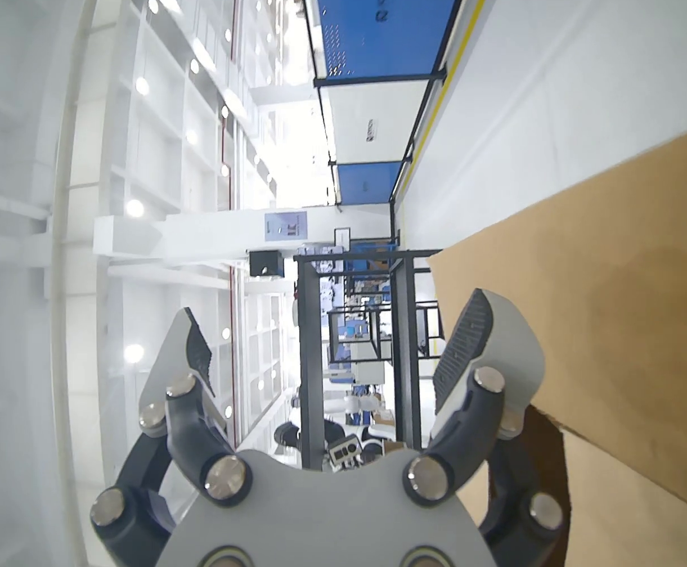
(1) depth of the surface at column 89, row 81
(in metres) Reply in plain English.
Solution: Depth: 2.78 metres.
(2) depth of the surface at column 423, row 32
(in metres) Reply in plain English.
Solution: Depth: 1.82 metres.
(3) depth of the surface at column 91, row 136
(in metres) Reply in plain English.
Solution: Depth: 2.85 metres.
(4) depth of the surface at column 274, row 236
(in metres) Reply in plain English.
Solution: Depth: 3.81 metres.
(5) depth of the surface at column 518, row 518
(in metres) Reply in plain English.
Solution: Depth: 0.06 metres.
